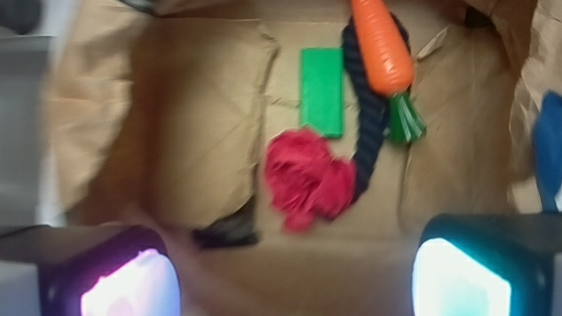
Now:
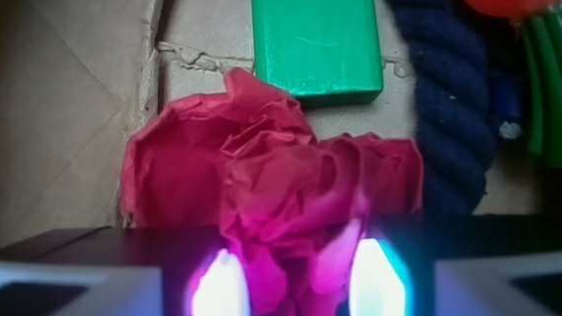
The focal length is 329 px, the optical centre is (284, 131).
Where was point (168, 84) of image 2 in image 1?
[265, 110]
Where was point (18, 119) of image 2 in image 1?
[199, 120]
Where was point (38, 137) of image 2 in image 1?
[209, 128]
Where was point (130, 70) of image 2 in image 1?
[250, 103]
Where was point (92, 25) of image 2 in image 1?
[234, 84]
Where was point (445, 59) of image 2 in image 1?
[366, 106]
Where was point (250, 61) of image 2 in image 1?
[298, 102]
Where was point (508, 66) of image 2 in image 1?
[388, 109]
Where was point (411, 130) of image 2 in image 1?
[357, 129]
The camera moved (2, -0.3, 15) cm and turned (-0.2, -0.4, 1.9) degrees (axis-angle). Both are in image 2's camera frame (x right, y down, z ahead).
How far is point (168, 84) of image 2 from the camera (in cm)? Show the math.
Match in image 1: (265, 110)
Lens distortion: small
With the camera's turn undone = (265, 110) rotated by (0.2, 0.4, -1.9) degrees = (267, 109)
Shift in x = 267 - 168 = 99 px
Pixels from centre = 267 - 284 = -17 px
Depth = (focal length · move right - pixels from centre · move ahead) / shift = (329 · 2 - (-17) · 15) / 99 = (658 - (-255)) / 99 = 913 / 99 = 9.2 cm
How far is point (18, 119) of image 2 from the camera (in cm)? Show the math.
Match in image 1: (199, 120)
Lens distortion: too large to triangulate
Depth by eye ≈ 9.7 cm
